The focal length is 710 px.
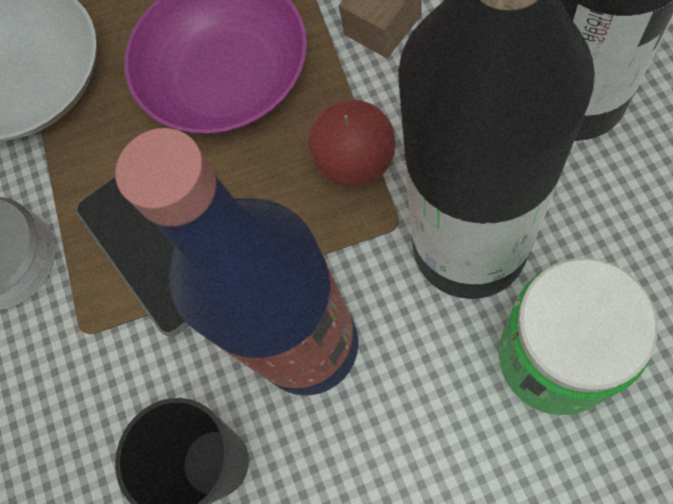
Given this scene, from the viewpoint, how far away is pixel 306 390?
0.490 m

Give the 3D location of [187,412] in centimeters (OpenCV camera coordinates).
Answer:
(-9.5, 10.3, 45.6)

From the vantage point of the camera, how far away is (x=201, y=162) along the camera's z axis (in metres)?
0.242

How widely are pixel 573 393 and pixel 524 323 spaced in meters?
0.050

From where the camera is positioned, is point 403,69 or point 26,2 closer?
point 403,69

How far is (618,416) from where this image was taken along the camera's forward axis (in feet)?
1.574

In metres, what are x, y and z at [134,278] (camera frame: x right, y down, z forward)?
(-0.154, 0.020, 0.549)

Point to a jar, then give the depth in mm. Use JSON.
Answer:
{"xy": [577, 336], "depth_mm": 391}

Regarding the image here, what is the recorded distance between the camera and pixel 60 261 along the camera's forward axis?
0.574 m

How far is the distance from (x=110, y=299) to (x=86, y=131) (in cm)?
15.3

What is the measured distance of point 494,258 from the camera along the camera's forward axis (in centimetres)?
43.2

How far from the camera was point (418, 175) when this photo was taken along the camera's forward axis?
36.5 centimetres

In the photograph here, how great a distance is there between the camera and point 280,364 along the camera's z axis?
39.4cm

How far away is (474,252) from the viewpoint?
16.54 inches

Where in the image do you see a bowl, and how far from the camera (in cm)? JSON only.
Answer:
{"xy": [214, 61], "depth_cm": 61.0}

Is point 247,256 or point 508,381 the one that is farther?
point 508,381

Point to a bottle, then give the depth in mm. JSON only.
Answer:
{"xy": [241, 267], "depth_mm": 302}

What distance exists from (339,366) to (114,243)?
0.213 metres

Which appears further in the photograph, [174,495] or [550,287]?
[174,495]

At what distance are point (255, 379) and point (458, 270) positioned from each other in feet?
0.566
